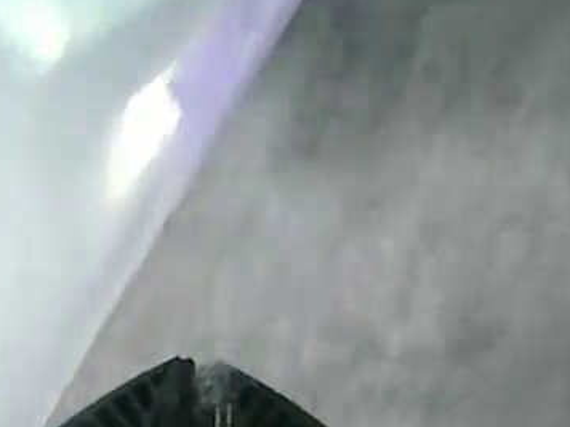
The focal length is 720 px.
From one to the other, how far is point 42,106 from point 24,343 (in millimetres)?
64

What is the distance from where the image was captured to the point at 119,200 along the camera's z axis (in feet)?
0.534

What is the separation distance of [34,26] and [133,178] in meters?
0.037

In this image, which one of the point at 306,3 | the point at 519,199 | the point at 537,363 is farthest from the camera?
the point at 537,363

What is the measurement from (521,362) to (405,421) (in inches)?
1.36

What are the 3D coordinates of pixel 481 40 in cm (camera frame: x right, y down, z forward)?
(3.9, -3.5, 15.0)

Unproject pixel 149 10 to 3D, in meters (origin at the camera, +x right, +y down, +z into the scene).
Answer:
(-0.027, -0.040, 0.145)

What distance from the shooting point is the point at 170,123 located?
0.509ft

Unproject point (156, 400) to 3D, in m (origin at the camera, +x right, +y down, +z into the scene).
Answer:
(-0.021, 0.030, 0.115)

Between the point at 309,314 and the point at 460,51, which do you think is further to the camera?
the point at 309,314

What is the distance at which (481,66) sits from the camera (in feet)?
0.500

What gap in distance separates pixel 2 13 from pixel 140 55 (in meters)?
0.028

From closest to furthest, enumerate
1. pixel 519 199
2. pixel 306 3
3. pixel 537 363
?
pixel 306 3 → pixel 519 199 → pixel 537 363

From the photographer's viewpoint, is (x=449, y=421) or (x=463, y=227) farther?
(x=449, y=421)

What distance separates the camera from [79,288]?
0.173 meters

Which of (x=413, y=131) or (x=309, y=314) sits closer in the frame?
(x=413, y=131)

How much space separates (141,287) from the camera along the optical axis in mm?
173

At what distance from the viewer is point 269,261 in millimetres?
171

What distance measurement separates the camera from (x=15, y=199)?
161mm

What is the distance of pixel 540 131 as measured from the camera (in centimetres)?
15.9

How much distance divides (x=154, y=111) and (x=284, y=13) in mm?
34

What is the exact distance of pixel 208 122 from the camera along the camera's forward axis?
0.510 feet

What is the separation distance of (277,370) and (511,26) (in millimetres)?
98
